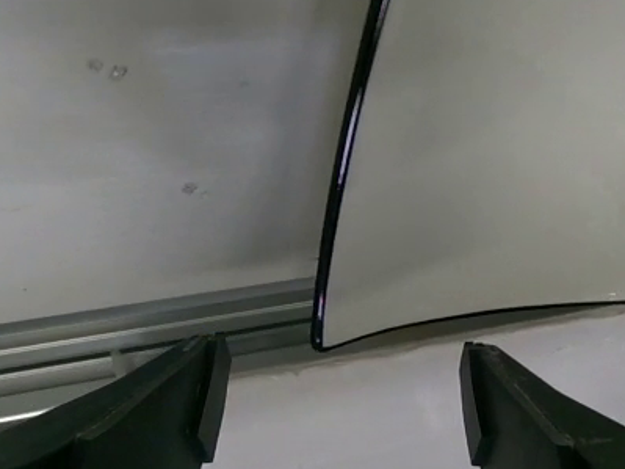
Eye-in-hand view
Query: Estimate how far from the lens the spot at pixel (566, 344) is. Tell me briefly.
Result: Depth: 11.1 in.
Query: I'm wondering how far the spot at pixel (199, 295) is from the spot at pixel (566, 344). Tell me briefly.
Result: About 6.9 in.
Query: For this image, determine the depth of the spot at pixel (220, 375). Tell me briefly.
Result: Approximately 6.1 in.
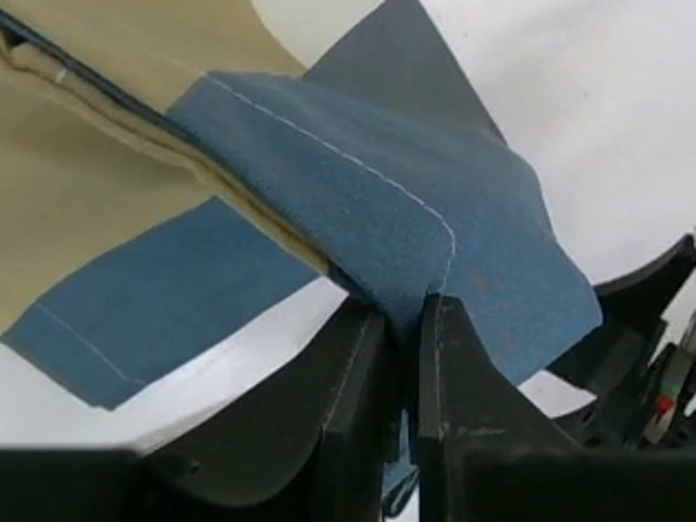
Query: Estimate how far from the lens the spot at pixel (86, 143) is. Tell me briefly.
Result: Depth: 13.5 in.
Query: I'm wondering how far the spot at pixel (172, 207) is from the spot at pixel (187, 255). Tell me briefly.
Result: About 1.0 in.
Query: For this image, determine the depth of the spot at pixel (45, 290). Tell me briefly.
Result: Approximately 14.4 in.
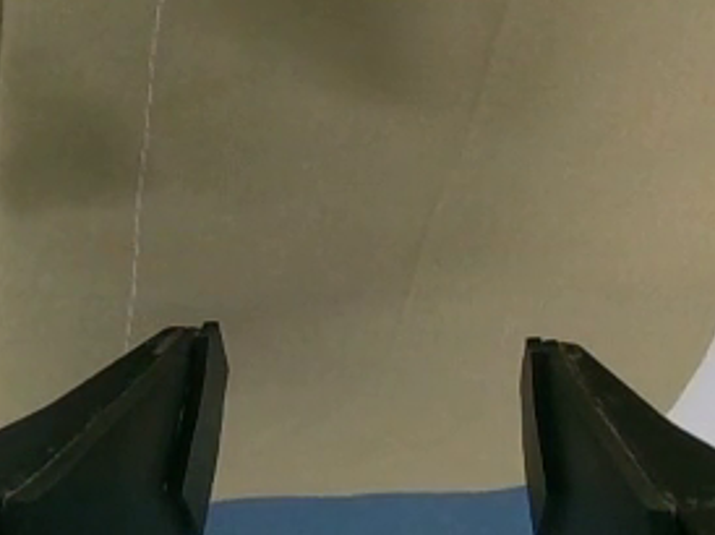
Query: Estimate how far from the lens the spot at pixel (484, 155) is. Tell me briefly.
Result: Depth: 6.8 in.
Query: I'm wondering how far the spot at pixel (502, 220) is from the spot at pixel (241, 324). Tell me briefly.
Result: About 2.0 in.
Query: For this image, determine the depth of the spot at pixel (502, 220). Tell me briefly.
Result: Approximately 7.2 in.
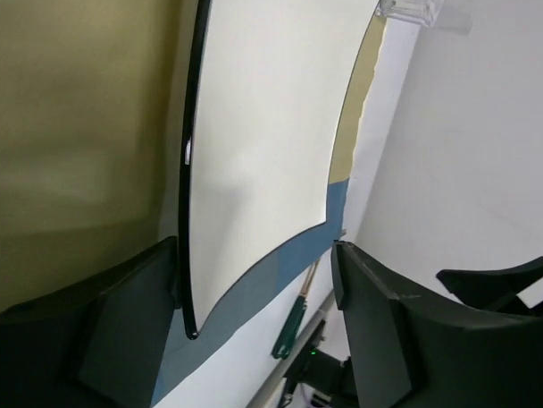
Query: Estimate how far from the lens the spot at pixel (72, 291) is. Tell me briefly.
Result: Depth: 3.5 in.
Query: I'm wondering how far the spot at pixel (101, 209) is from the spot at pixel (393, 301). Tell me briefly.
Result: About 3.9 in.
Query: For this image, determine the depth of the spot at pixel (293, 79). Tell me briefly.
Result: Approximately 8.3 in.
